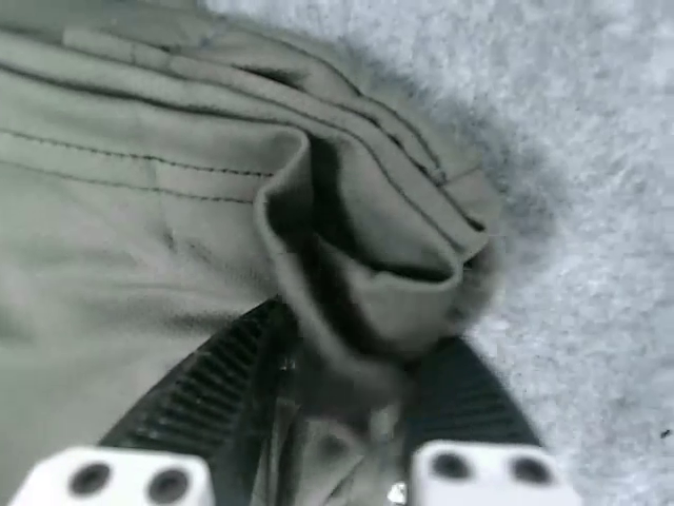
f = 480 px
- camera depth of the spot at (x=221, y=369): 102 millimetres.
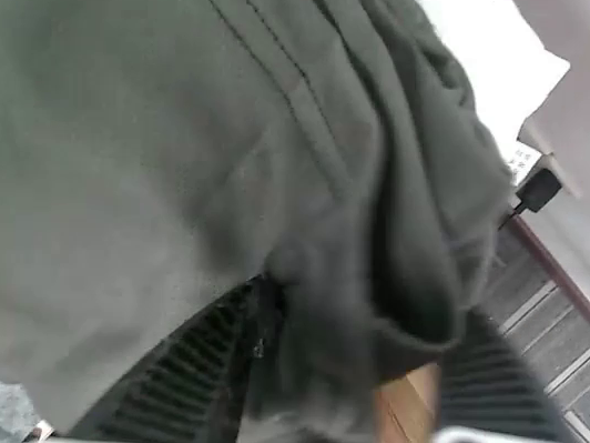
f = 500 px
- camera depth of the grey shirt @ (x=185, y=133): 141 millimetres.
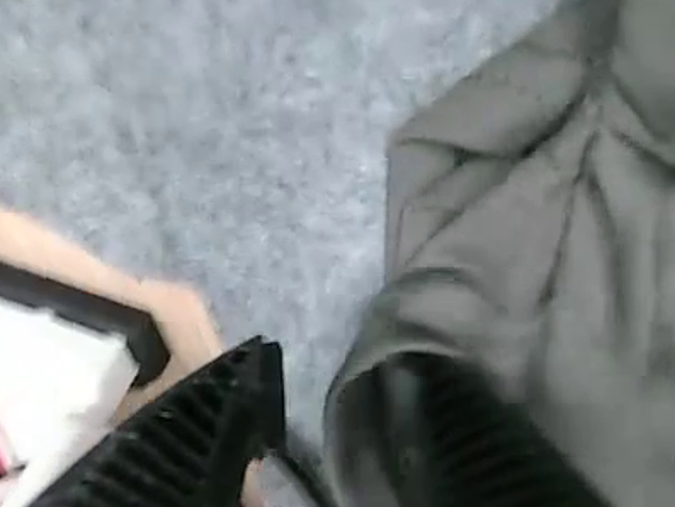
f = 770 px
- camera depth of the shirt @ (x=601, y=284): 125 millimetres.
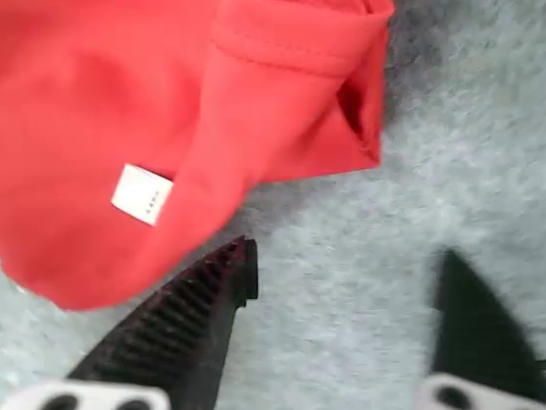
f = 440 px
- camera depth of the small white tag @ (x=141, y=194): 180 millimetres.
